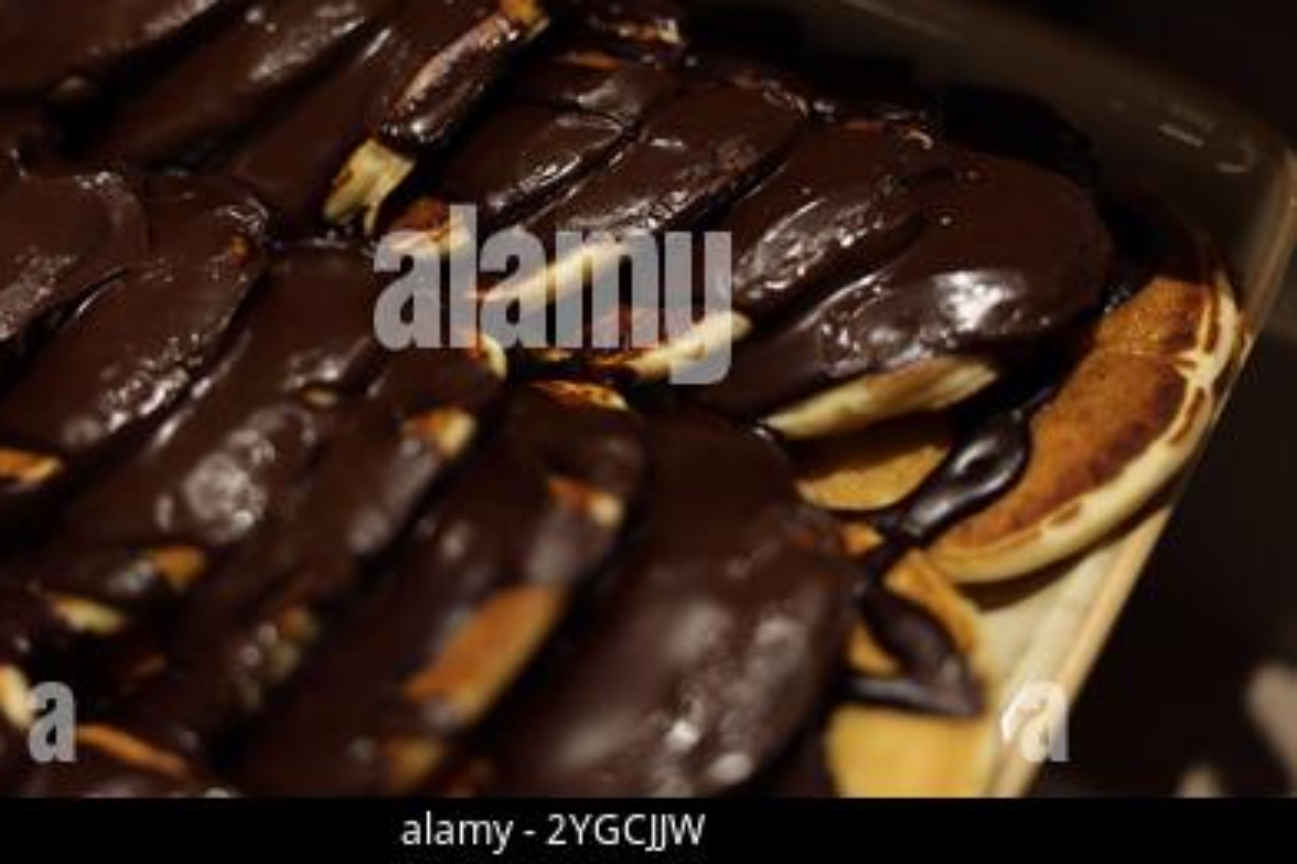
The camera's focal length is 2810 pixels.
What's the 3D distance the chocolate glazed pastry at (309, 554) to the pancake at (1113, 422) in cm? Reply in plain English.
Best guess: 15.8 cm.

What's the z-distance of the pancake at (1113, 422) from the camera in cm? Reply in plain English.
Estimated at 54.1 cm.

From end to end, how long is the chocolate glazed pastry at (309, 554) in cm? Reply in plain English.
9.2 cm or so.

